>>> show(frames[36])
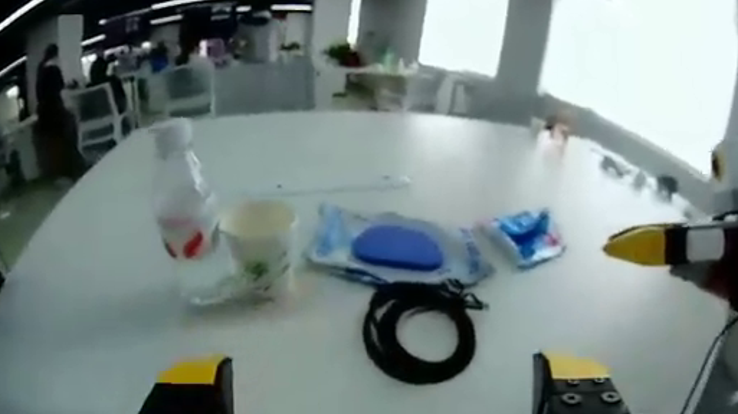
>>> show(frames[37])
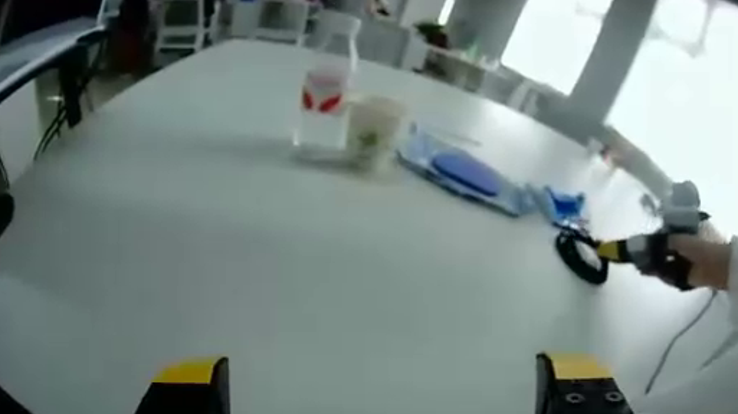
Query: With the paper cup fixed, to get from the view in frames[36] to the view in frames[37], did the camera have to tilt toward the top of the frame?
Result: no
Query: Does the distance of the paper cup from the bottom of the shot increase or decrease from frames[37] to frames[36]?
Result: decrease
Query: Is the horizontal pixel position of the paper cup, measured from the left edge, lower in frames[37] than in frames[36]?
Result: no
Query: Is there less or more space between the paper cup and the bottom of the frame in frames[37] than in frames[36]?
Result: more
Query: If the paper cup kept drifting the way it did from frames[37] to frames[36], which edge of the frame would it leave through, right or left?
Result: left
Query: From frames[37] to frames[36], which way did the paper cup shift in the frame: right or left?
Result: left
